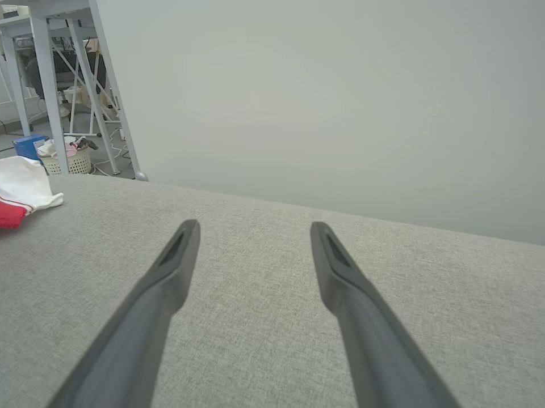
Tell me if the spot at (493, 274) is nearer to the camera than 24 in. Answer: yes
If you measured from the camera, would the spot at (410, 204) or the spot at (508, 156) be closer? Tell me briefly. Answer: The spot at (508, 156) is in front.
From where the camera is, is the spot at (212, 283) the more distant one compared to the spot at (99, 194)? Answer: no
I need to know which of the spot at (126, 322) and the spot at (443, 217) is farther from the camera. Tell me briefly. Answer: Looks like the spot at (443, 217).
